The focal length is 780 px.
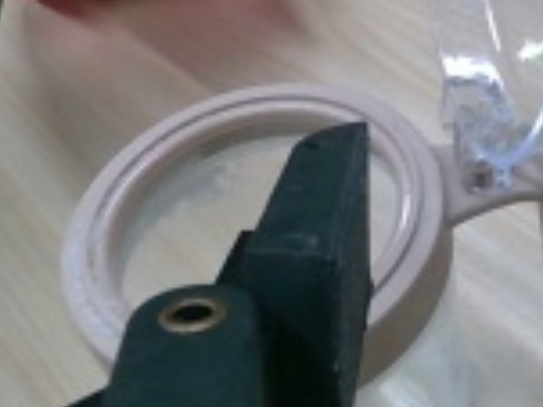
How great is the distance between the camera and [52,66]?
1.271ft

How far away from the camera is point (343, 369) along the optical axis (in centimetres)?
7.9

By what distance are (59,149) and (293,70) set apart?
0.334 ft

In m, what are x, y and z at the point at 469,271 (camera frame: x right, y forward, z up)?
(0.065, 0.253, -0.023)

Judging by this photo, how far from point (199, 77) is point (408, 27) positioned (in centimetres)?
9.6

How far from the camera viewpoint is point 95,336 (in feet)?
0.517

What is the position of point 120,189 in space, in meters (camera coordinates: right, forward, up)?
(-0.032, 0.180, 0.004)

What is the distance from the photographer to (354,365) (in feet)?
0.277

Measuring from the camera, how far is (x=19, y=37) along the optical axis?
412mm

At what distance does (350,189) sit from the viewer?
87mm

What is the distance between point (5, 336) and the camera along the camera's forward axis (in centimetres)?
28.5

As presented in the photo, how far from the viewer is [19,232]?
1.038 feet

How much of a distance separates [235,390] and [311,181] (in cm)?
3.1

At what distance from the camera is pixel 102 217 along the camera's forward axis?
0.579 feet

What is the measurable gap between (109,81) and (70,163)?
0.171 feet

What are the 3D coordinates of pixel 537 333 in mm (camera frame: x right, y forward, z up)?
(81, 232, -40)
